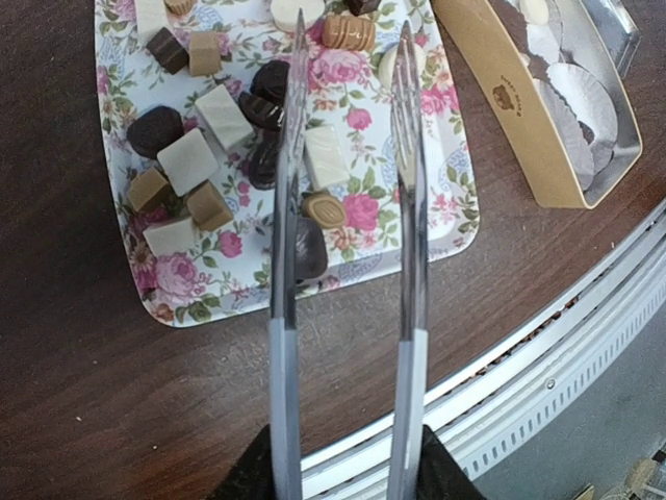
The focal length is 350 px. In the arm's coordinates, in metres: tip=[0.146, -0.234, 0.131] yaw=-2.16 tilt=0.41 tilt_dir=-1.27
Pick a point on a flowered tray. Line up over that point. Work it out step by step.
Flowered tray: pixel (211, 281)
Spot straight below the gripper: (292, 325)
Gap right in the picture ≈ -0.047 m
Gap up in the picture ≈ 0.030 m
Picture right, in the arm's axes = (cos(yaw), sin(yaw)) = (cos(-2.16), sin(-2.16)) = (-0.556, -0.831)
Picture up, in the arm's axes = (-sin(yaw), cos(yaw)) = (0.831, -0.556)
Move = gap right · picture right + gap up · picture up = -0.047 · (-0.556, -0.831) + 0.030 · (0.831, -0.556) = (0.051, 0.022) m
New position = tip + move = (0.146, -0.234) + (0.051, 0.022) = (0.197, -0.212) m
Distance to move = √(0.051² + 0.022²) = 0.056 m
Lined up before the move (within 0.02 m)? 0.056 ≥ 0.02, so no
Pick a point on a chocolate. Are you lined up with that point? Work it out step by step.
Chocolate: pixel (156, 130)
Spot straight below the gripper: (292, 325)
Gap right in the picture ≈ -0.076 m
Gap up in the picture ≈ 0.114 m
Picture right, in the arm's axes = (cos(yaw), sin(yaw)) = (cos(-2.16), sin(-2.16)) = (-0.556, -0.831)
Picture up, in the arm's axes = (-sin(yaw), cos(yaw)) = (0.831, -0.556)
Move = gap right · picture right + gap up · picture up = -0.076 · (-0.556, -0.831) + 0.114 · (0.831, -0.556) = (0.137, 0.000) m
New position = tip + move = (0.146, -0.234) + (0.137, 0.000) = (0.283, -0.234) m
Distance to move = √(0.137² + 0.000²) = 0.137 m
Lined up (within 0.02 m)? 0.137 ≥ 0.02, so no
